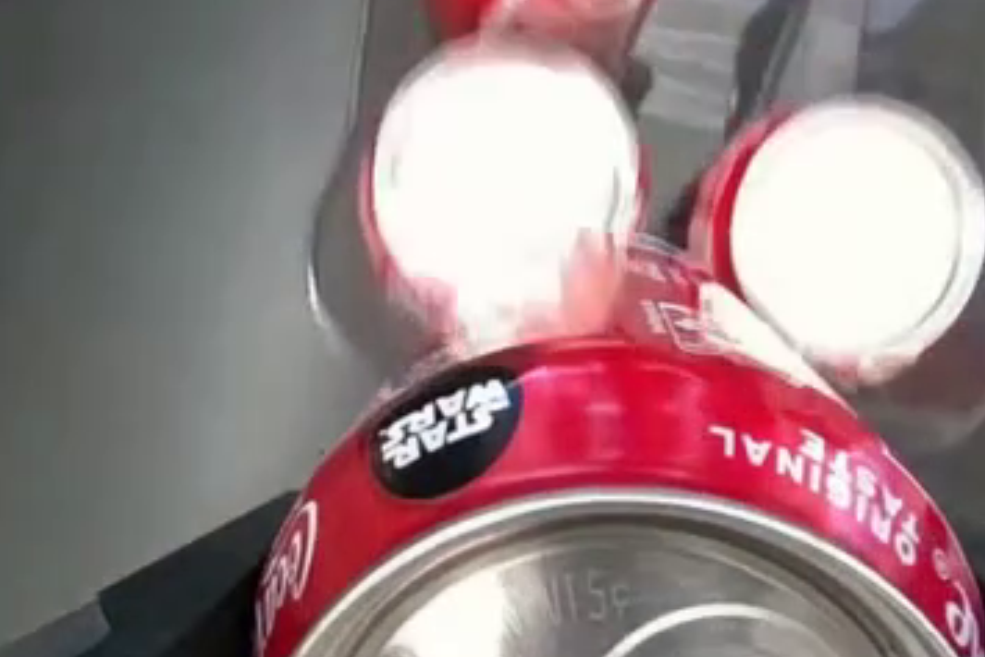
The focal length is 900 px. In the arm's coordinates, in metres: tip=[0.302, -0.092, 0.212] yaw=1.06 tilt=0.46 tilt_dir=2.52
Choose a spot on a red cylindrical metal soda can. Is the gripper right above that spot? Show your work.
Red cylindrical metal soda can: pixel (628, 641)
Spot straight below the gripper: (593, 543)
Gap right in the picture ≈ -0.004 m
Gap up in the picture ≈ -0.005 m
Picture right, in the arm's axes = (cos(yaw), sin(yaw)) = (cos(1.06), sin(1.06)) = (0.489, 0.872)
Picture up, in the arm's axes = (-sin(yaw), cos(yaw)) = (-0.872, 0.489)
Move = gap right * picture right + gap up * picture up = -0.004 * (0.489, 0.872) + (-0.005) * (-0.872, 0.489) = (0.002, -0.006) m
New position = tip + move = (0.302, -0.092) + (0.002, -0.006) = (0.304, -0.098) m
Distance to move = sqrt(0.002^2 + (-0.006)^2) = 0.006 m
Lined up (within 0.02 m)? 0.006 < 0.02, so yes
